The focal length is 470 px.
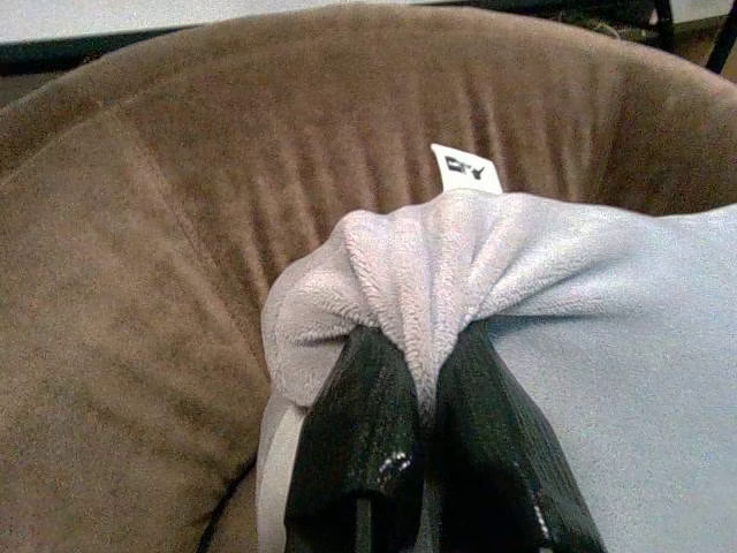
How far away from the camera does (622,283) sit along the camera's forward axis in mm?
111

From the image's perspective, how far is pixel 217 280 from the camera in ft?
1.28

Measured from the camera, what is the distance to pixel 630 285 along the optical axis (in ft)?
0.37

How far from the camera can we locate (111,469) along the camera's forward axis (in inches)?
11.98

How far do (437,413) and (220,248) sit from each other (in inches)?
13.60

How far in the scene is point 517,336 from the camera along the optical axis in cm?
10.4

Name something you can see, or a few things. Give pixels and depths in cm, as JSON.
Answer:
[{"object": "ribbed brown backrest", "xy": [229, 174], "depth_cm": 39.4}, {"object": "small white tag", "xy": [465, 172], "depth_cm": 47.3}]

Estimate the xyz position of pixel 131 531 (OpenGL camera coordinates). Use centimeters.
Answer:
(-15.6, -16.8, -30.9)

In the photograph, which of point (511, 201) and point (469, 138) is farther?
point (469, 138)

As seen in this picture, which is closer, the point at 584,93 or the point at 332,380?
the point at 332,380

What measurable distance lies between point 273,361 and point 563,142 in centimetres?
47.3

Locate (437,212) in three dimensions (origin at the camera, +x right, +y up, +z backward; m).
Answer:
(0.015, 0.014, -0.103)

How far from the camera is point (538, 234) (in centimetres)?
10.7

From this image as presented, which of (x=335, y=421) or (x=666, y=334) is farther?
(x=666, y=334)

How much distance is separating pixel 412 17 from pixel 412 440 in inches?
20.13

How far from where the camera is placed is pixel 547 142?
489 millimetres

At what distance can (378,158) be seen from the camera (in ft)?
1.48

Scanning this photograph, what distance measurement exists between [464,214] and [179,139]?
342 mm
